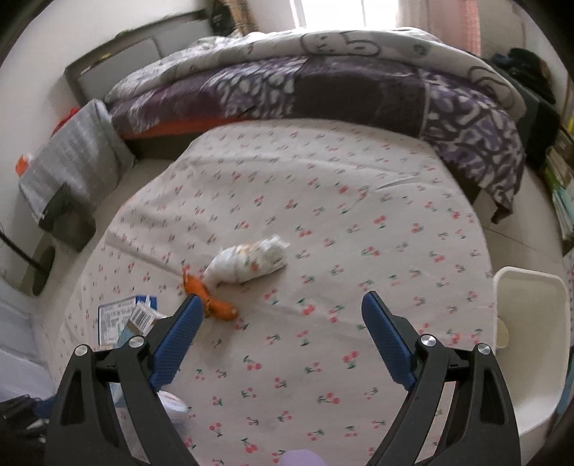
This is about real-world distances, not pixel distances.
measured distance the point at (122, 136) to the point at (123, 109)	16.3 cm
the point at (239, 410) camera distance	15.5 cm
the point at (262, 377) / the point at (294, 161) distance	27.4 cm
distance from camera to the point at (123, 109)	76.4 cm
